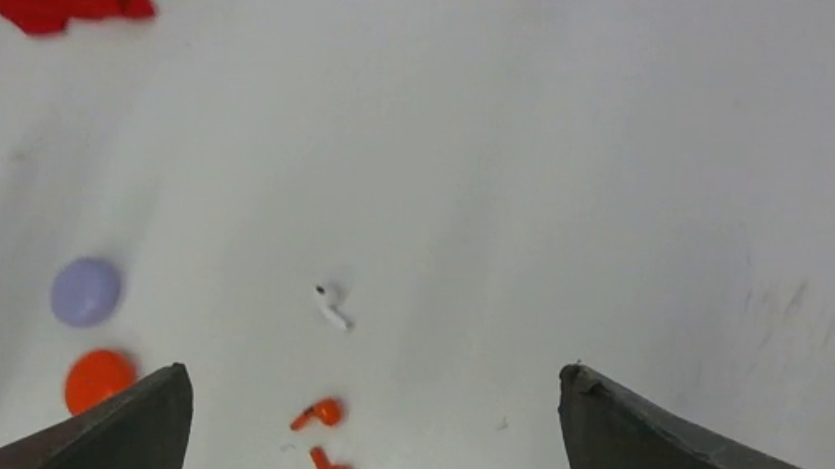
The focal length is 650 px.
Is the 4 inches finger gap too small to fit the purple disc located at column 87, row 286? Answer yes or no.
No.
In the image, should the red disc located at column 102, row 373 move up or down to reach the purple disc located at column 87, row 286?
Up.
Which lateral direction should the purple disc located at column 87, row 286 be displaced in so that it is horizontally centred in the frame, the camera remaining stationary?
Right.
